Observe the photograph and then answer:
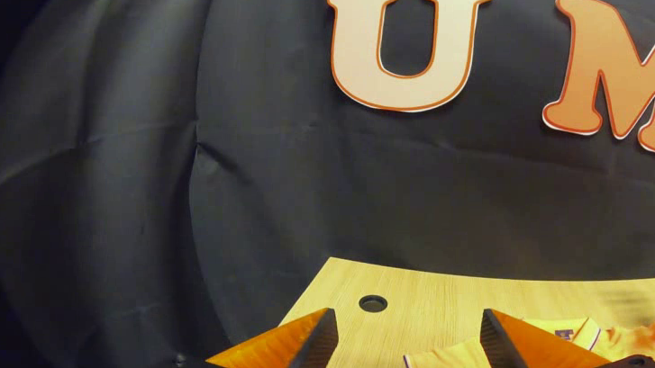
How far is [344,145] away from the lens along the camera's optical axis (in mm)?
570

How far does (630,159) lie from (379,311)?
593 mm

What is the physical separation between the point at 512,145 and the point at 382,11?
0.388m

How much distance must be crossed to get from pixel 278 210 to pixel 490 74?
0.527 m

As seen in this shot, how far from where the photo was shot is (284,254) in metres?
0.662

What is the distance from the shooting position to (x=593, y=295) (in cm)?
38.6

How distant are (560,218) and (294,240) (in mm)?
584

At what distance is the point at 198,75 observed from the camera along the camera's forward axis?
22.15 inches

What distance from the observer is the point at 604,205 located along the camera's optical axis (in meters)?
0.361

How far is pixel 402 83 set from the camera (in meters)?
0.489

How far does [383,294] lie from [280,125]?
1.463 feet

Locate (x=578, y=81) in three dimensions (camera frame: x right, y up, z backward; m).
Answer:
(0.409, 0.214, -0.322)

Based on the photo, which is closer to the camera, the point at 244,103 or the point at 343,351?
the point at 343,351

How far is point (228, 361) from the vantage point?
9.1 centimetres

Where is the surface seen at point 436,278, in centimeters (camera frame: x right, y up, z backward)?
(23.7, -24.7, -58.7)

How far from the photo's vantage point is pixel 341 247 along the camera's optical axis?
0.671 metres

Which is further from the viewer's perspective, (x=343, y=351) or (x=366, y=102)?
(x=366, y=102)

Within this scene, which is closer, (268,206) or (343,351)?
(343,351)

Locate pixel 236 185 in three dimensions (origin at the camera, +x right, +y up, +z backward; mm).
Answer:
(-205, -3, -622)

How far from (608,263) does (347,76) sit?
0.740m

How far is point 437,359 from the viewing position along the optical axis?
35.4 cm
